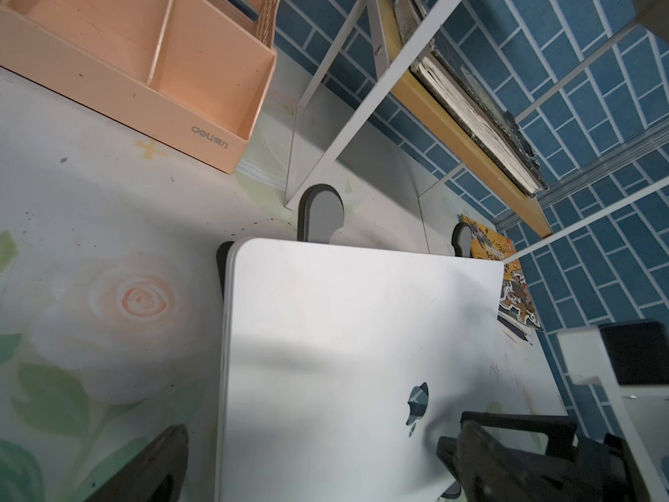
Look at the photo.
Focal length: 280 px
### What's the as-the-crow-flies distance from pixel column 618, row 86 to pixel column 327, row 292?
A) 51.1in B) 81.2in C) 32.2in
C

### What depth does the camera see pixel column 294, row 138 at?
A) 15.1in B) 9.0in
A

### Which object has the greater depth, pixel column 601, row 204 or pixel column 327, row 292?
A) pixel column 327, row 292 B) pixel column 601, row 204
B

### Tell me how far into the scene pixel column 574, row 407 sits, measured from the camera.
A) 24.4in B) 13.2in
A

